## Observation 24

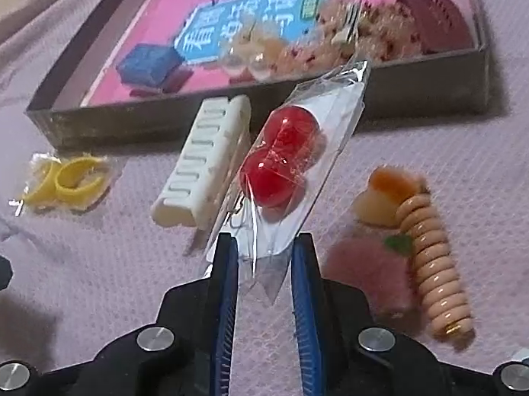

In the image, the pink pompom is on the right.
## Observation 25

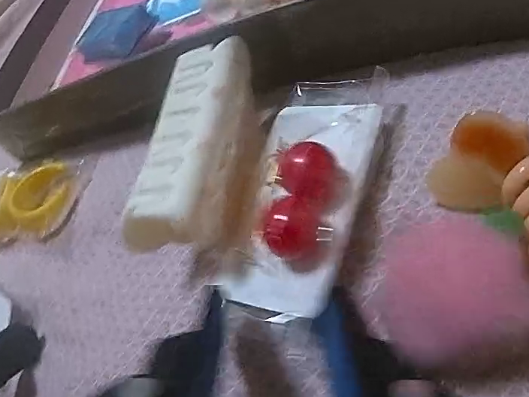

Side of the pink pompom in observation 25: right.
